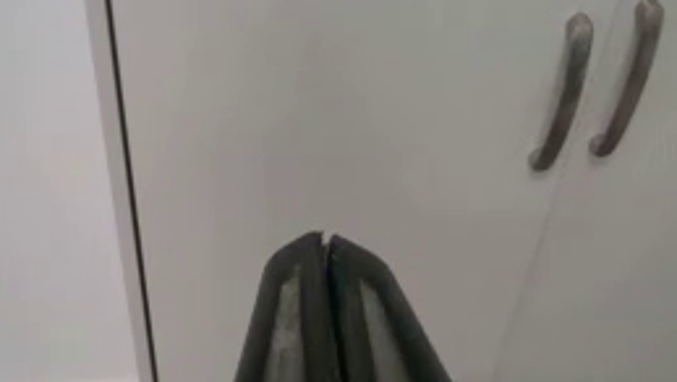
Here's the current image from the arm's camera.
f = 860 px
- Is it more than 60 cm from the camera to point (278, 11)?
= No
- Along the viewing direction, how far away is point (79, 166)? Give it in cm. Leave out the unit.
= 72.7
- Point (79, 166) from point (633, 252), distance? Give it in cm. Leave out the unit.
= 44.7
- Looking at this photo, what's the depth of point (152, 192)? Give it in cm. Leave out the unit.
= 42.6
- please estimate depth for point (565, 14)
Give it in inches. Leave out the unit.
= 16.0
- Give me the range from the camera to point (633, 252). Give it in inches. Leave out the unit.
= 20.7
